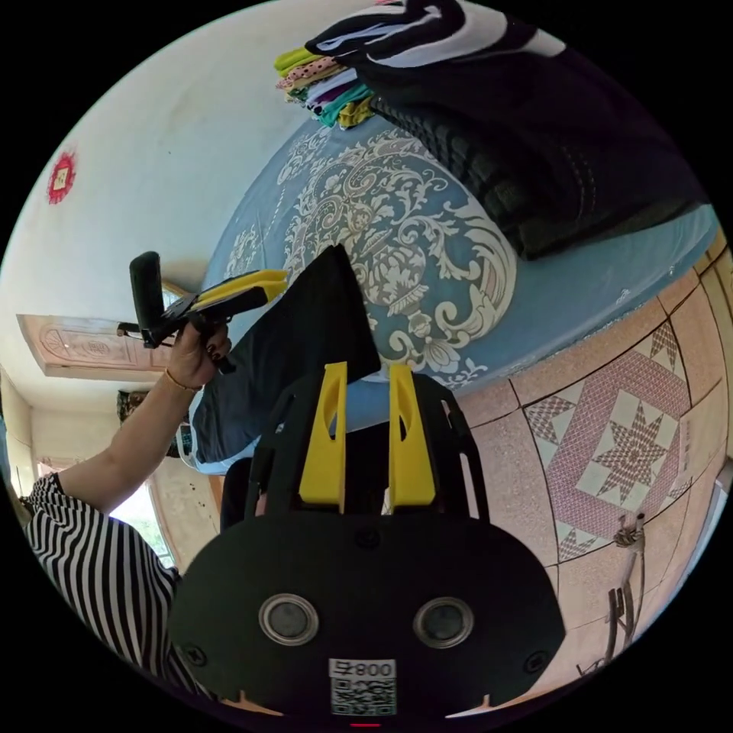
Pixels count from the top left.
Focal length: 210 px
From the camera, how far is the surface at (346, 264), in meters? It's about 0.230 m away.
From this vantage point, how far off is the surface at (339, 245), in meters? The surface at (339, 245) sits about 0.241 m away.
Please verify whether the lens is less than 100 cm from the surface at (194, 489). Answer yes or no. no
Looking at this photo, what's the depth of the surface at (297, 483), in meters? 0.062 m or so.
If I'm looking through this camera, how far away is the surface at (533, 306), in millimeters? I'd say 130 mm.
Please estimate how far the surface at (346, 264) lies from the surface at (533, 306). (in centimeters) About 19.5 cm apart.
